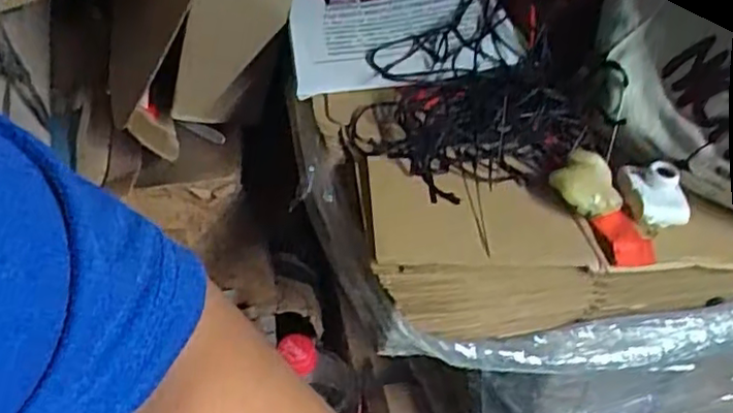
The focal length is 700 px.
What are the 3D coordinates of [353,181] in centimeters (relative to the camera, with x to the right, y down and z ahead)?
(-0.8, -1.6, 42.8)

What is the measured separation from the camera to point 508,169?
16.77 inches

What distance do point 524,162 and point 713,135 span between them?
107 mm

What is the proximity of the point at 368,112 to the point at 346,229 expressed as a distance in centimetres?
8.3

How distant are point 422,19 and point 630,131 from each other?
16.4 centimetres

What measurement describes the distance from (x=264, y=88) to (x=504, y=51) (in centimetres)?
19.1

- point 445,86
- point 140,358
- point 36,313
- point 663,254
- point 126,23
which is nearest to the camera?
point 36,313

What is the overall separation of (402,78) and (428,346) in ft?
0.595

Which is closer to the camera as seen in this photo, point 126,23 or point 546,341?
point 546,341

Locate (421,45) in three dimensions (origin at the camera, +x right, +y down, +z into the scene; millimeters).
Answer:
(38, -111, 481)

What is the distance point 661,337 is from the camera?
0.404 m

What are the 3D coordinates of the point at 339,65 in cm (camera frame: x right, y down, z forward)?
(-1.9, -9.6, 47.3)

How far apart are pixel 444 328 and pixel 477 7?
0.783 feet

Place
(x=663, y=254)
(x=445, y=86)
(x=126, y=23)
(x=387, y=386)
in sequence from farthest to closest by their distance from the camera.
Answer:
(x=126, y=23) > (x=387, y=386) > (x=445, y=86) > (x=663, y=254)

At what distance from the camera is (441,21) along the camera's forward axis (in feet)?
1.605

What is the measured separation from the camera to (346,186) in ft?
1.399

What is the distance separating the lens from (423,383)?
2.001 feet

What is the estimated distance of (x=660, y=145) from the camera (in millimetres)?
417

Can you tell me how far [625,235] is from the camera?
0.397 metres

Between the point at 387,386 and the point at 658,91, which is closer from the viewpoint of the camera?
the point at 658,91

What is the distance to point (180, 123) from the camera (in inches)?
22.47

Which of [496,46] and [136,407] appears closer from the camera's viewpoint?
[136,407]

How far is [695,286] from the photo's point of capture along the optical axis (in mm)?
412
